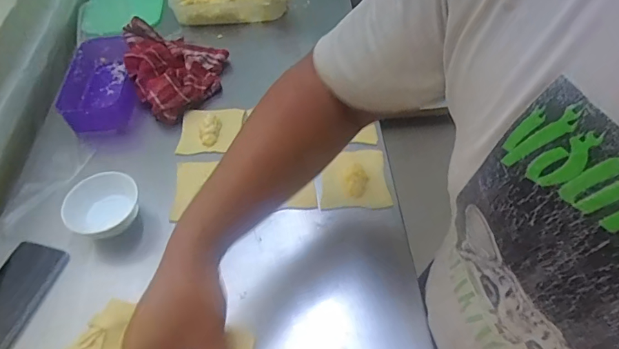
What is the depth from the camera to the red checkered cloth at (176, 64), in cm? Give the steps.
Opposite edges: (124, 54), (221, 90)
Actual size across the line of sight ≈ 19.3 cm
Apparent size = √((221 - 124)² + (90 - 54)²) = 103 px
Focal length ≈ 420 px
Depth = focal length · actual size / apparent size = 420 · 19.3 / 103 = 78.7 cm
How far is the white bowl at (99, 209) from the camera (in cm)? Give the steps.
Opposite edges: (61, 206), (138, 206)
Actual size across the line of sight ≈ 10.8 cm
Apparent size = 138 - 61 = 77 px
Depth = focal length · actual size / apparent size = 420 · 10.8 / 77 = 58.9 cm
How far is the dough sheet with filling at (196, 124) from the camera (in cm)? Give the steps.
Opposite edges: (174, 153), (244, 110)
Actual size across the line of sight ≈ 13.9 cm
Apparent size = √((244 - 174)² + (153 - 110)²) = 82 px
Depth = focal length · actual size / apparent size = 420 · 13.9 / 82 = 71.2 cm
